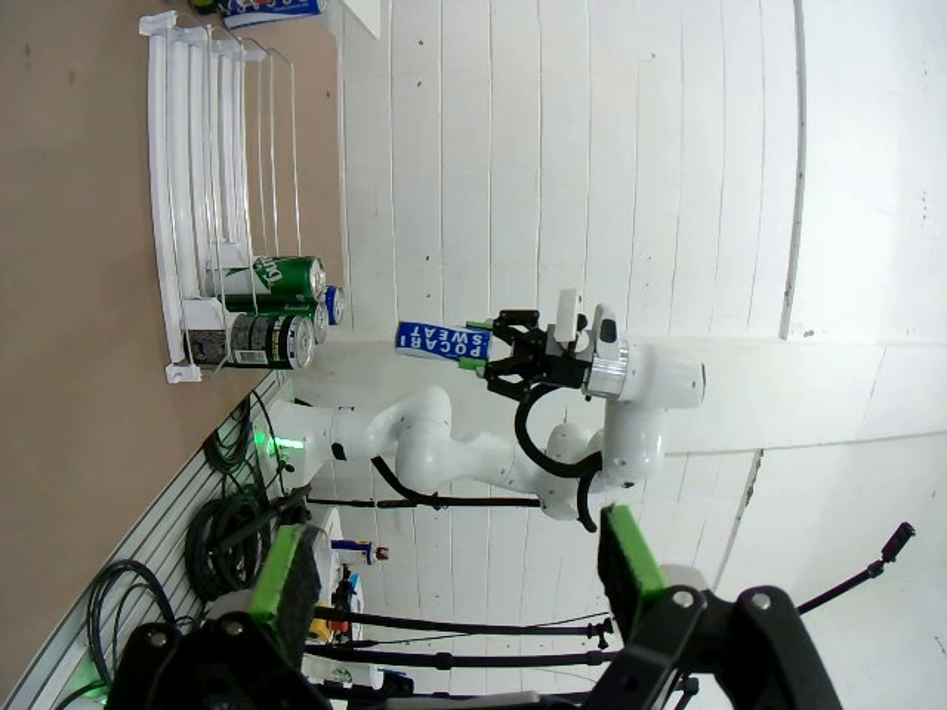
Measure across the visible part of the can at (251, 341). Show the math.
True span ≈ 5.2 cm
Edges: (251, 315), (251, 366)
Span in the image = 366 - 315 = 51 px
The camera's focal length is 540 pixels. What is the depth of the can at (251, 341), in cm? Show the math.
Distance from the camera = focal length · true span / span in the image = 540 · 5.2 / 51 = 55.1 cm
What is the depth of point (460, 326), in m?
2.25
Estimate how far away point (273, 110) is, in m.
0.72
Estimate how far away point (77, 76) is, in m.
0.31
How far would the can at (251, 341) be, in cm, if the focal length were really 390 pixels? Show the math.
Distance from the camera = focal length · true span / span in the image = 390 · 5.2 / 51 = 39.8 cm
